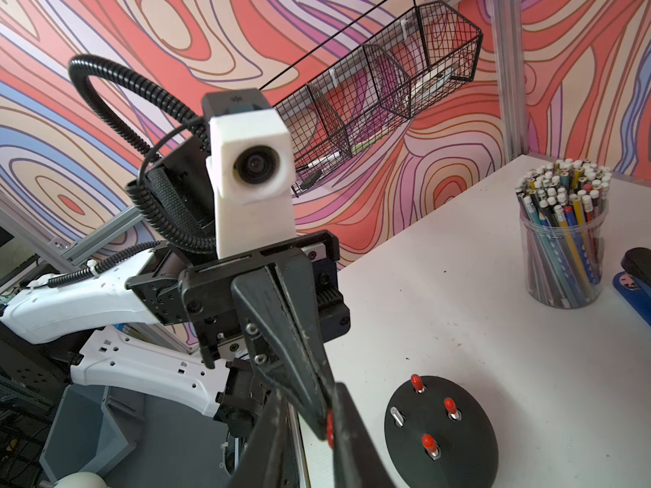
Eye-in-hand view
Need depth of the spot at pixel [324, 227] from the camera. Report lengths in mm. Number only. 709
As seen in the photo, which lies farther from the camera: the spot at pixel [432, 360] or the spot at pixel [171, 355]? spot at pixel [432, 360]
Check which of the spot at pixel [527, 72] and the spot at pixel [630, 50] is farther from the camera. spot at pixel [527, 72]
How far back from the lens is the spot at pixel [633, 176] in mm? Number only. 546
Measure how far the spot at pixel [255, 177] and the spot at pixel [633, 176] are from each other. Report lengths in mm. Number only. 750
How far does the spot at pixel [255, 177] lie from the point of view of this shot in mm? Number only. 124
